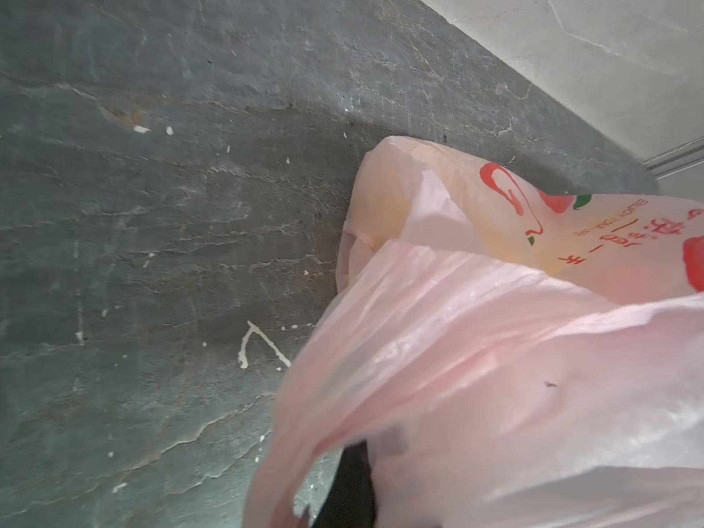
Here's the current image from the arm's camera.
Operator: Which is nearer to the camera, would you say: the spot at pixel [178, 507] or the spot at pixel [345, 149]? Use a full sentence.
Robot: Comparing the spot at pixel [178, 507] and the spot at pixel [345, 149], the smaller distance from the camera belongs to the spot at pixel [178, 507].
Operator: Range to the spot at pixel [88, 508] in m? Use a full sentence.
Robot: The camera's distance to the spot at pixel [88, 508] comes out to 0.147 meters.
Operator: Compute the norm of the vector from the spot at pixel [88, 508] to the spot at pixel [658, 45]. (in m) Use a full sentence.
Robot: Taking depth into account, the spot at pixel [88, 508] and the spot at pixel [658, 45] are 0.722 meters apart.
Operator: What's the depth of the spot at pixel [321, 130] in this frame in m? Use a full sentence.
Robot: From the look of it, the spot at pixel [321, 130] is 0.239 meters from the camera.
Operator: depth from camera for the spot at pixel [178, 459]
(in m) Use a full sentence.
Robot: From the lens, the spot at pixel [178, 459] is about 0.162 meters away.
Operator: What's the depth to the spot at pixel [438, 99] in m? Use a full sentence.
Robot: From the viewpoint of this photo, the spot at pixel [438, 99] is 0.311 meters away.
